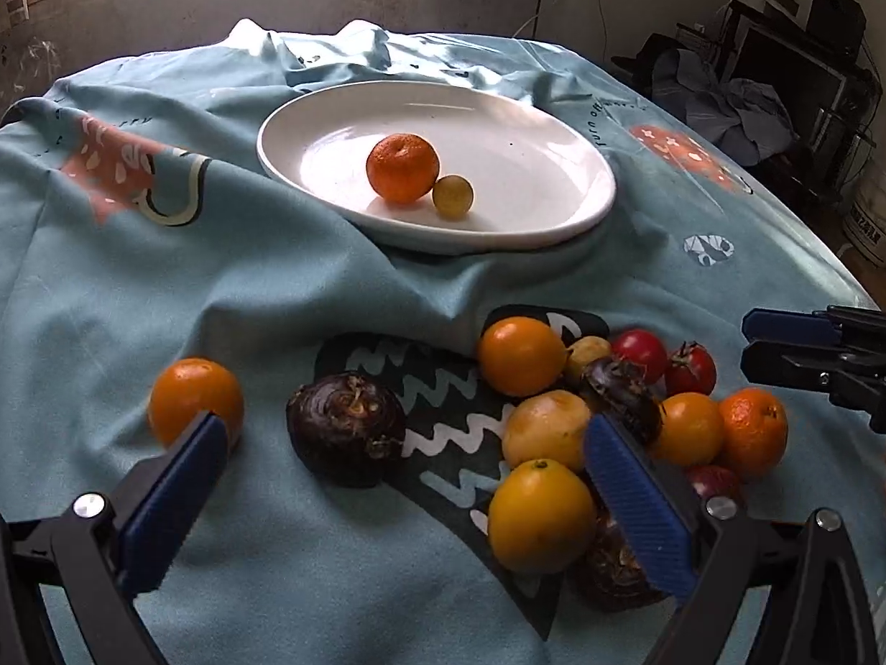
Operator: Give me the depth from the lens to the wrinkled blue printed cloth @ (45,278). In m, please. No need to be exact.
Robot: 0.19m.
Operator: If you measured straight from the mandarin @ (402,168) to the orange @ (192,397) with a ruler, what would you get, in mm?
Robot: 178mm.
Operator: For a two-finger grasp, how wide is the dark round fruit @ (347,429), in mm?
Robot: 43mm.
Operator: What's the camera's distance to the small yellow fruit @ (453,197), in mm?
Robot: 258mm.
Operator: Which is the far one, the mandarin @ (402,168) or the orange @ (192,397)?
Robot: The mandarin.
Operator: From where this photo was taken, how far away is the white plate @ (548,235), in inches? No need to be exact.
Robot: 9in.
